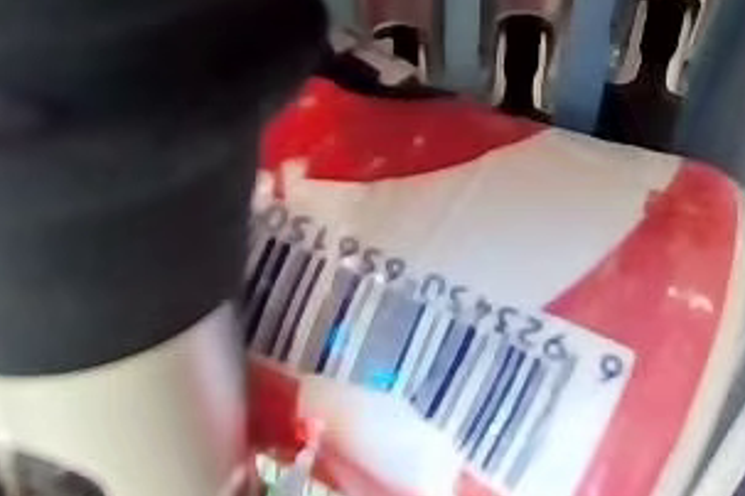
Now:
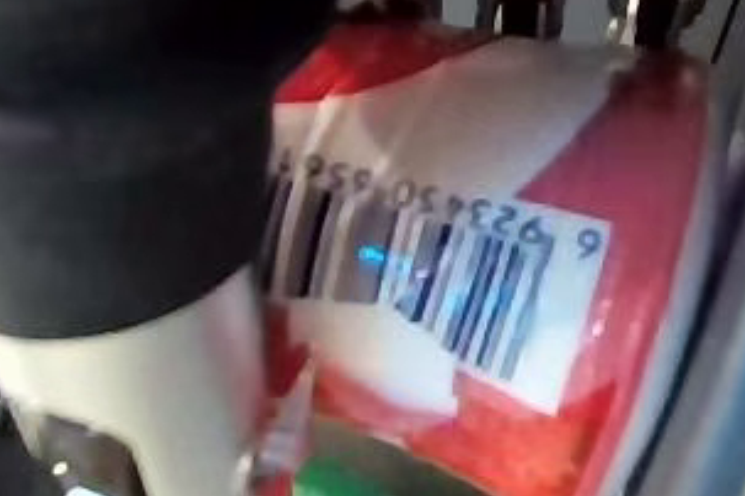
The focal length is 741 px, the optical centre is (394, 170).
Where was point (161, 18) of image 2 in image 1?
on the gripper
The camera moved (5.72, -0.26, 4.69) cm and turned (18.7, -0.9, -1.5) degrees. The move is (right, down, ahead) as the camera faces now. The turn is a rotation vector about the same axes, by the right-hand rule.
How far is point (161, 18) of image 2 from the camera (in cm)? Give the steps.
In image 1: it moves with the camera, so can't triangulate
Estimated depth ≈ 5.5 cm
